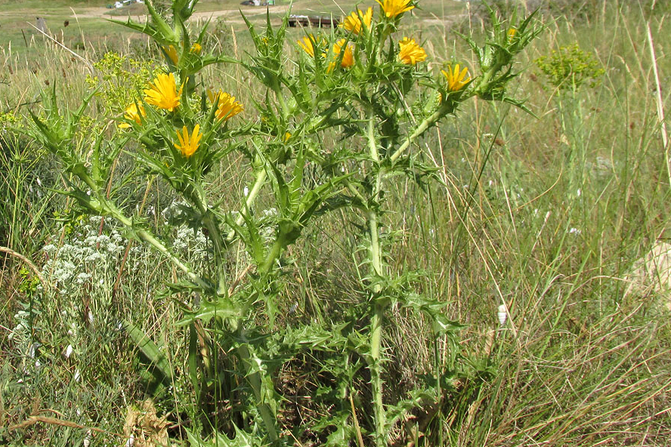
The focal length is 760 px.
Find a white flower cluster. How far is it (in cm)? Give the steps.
Position in the image: (84, 257)
Opposite edges: (47, 281), (119, 233)
Size in the image = √((119 - 47)² + (281 - 233)²) = 87 px
Physical size ≈ 11.4 cm
Depth = focal length · physical size / size in the image = 760 · 11.4 / 87 = 99.6 cm
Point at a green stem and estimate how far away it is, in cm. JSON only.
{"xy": [378, 305], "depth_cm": 89.1}
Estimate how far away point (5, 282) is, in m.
1.017
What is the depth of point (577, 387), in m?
0.940
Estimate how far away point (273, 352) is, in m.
0.872
